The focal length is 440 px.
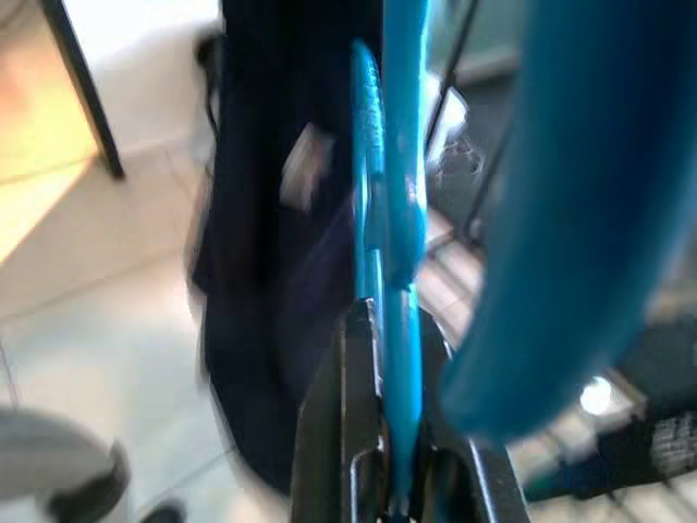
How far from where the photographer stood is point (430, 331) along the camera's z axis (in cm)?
7.9

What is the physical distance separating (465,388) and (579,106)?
0.039 metres

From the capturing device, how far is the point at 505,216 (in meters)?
0.053

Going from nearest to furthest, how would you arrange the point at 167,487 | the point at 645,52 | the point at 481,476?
the point at 645,52 → the point at 481,476 → the point at 167,487

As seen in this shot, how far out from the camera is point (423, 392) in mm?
69

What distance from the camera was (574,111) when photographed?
1.75 inches

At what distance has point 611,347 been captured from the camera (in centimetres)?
5.2

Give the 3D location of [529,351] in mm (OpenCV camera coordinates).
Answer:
(22, 12, 53)

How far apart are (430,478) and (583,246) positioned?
0.042 meters

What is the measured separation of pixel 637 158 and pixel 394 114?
0.034 metres

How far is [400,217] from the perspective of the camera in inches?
2.65

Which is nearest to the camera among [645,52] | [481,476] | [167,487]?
[645,52]

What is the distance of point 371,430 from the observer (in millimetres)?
66

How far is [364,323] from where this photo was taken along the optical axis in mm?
84

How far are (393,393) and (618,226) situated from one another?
0.040 m

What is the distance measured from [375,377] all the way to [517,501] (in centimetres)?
2.7

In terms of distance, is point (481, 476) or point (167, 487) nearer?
point (481, 476)

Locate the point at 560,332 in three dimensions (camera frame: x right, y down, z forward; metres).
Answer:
(0.025, 0.009, 0.051)

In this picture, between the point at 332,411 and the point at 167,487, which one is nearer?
the point at 332,411

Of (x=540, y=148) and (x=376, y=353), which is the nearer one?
(x=540, y=148)

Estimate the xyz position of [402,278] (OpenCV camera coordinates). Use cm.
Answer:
(0.9, 0.4, 7.1)

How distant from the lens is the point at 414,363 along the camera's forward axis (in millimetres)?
69
